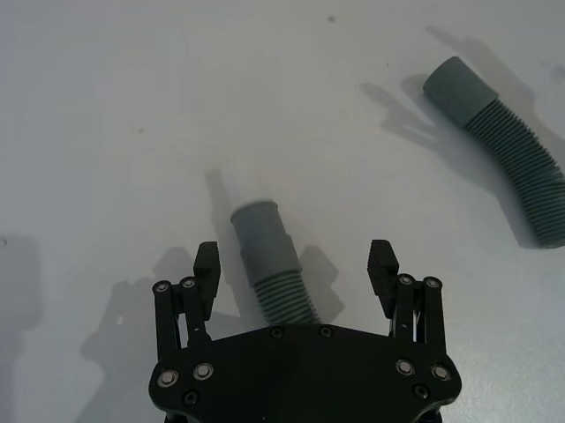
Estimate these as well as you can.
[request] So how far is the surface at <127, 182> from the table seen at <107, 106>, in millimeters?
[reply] 52
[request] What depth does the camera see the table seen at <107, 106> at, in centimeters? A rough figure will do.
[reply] 20
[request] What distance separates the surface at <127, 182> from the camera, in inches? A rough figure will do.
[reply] 8
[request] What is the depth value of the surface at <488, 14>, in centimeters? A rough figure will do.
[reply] 32
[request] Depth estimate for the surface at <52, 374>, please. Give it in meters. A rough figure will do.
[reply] 0.15
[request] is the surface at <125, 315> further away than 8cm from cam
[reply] yes
